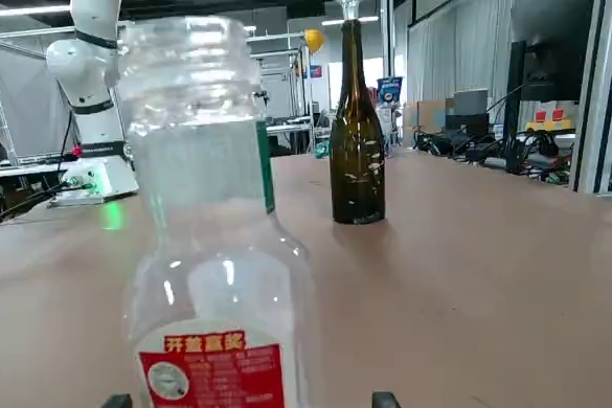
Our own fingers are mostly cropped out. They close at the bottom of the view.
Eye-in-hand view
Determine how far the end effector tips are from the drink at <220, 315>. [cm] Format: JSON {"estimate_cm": 5.8}
